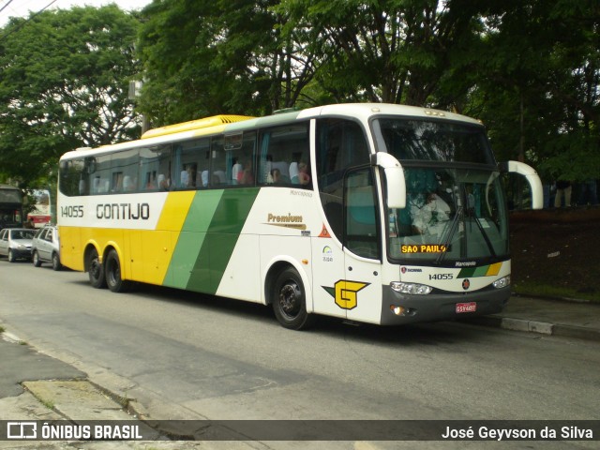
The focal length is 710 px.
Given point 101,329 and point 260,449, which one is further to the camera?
point 101,329

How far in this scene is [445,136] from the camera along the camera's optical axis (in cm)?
1015

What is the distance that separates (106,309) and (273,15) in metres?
8.73

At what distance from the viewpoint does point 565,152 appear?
1282cm

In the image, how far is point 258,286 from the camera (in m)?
11.9

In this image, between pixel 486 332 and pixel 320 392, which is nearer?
pixel 320 392

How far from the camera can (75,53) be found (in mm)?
33344

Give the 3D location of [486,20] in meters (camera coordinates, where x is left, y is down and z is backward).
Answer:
(-3.79, -4.17, -14.47)

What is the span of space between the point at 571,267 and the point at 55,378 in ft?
37.5

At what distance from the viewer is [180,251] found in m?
14.1

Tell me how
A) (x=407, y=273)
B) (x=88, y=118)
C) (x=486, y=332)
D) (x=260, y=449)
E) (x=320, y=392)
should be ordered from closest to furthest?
(x=260, y=449) → (x=320, y=392) → (x=407, y=273) → (x=486, y=332) → (x=88, y=118)

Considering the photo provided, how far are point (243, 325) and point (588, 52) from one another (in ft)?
29.8

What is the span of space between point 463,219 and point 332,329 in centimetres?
288

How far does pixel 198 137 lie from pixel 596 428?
31.3 feet

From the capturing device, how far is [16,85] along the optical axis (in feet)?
109

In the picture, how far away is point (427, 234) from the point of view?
9.45m

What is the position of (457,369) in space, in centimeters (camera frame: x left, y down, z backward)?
(-182, 168, -824)

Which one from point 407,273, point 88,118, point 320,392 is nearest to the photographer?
point 320,392

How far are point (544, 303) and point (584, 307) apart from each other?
88cm

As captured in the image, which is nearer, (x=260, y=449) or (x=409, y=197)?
(x=260, y=449)

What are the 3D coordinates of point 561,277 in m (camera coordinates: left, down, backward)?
(-5.49, 1.09, -14.94)

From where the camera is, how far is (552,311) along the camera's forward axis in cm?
1217

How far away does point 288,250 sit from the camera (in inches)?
440
